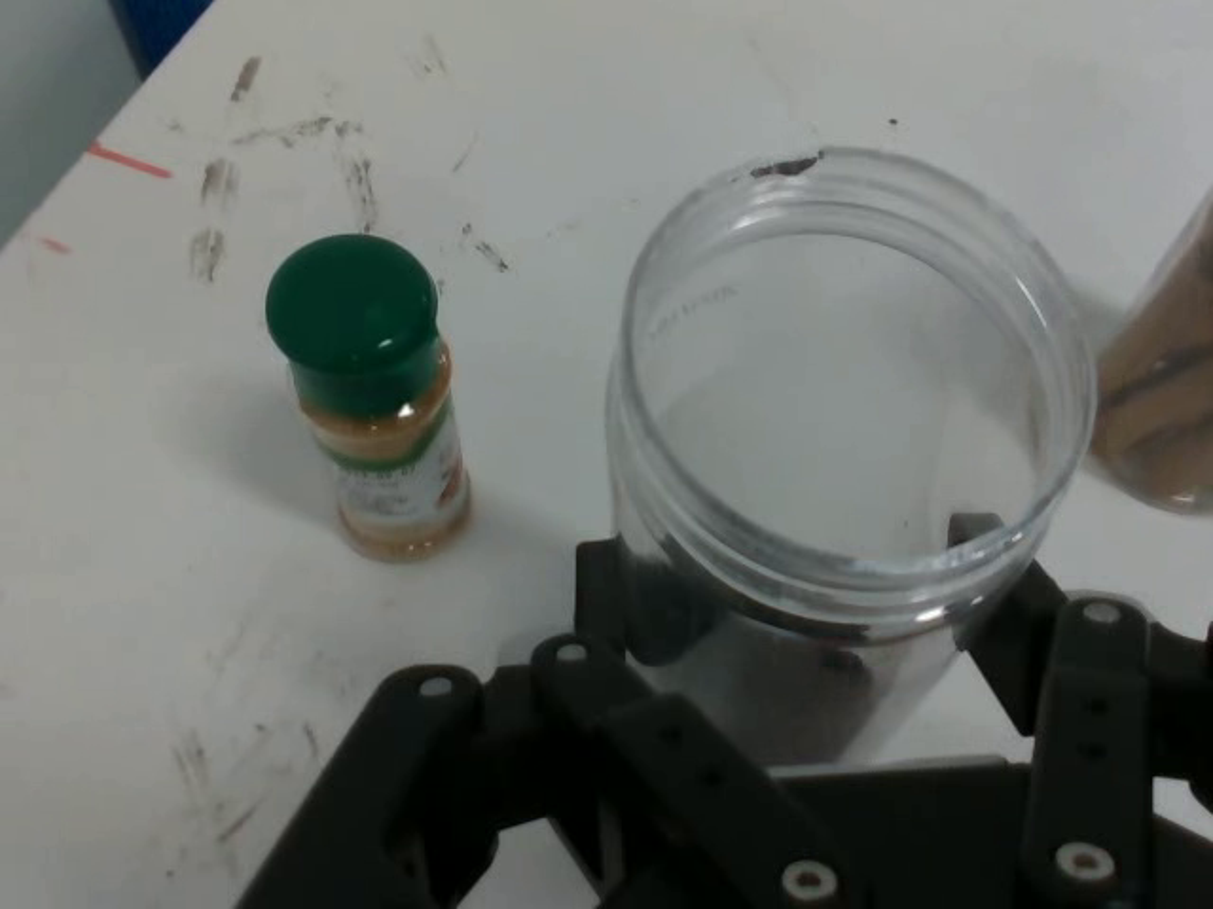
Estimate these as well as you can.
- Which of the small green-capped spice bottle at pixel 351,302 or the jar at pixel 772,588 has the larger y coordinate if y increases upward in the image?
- The small green-capped spice bottle.
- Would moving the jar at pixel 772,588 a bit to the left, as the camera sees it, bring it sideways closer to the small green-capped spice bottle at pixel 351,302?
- Yes.
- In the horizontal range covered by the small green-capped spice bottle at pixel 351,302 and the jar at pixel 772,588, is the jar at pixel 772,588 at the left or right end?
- Right.
